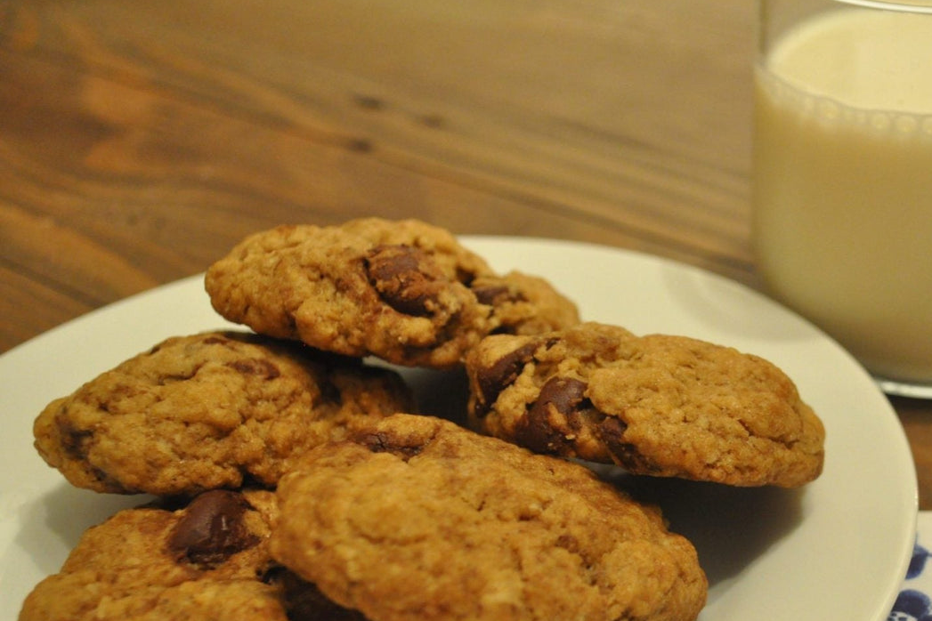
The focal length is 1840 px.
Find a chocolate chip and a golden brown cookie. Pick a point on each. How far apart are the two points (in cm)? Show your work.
Chocolate chip: at (211, 530), depth: about 31.1 cm
Golden brown cookie: at (485, 547), depth: about 29.1 cm
Gap across the image: about 4.8 cm
Depth gap = 31.1 - 29.1 = 2.0 cm
Total distance = sqrt(gap across the image^2 + depth gap^2) = sqrt(4.8^2 + 2.0^2) = 5.2 cm
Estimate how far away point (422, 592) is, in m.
0.284
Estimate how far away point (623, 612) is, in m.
0.299
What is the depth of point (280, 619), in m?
0.300
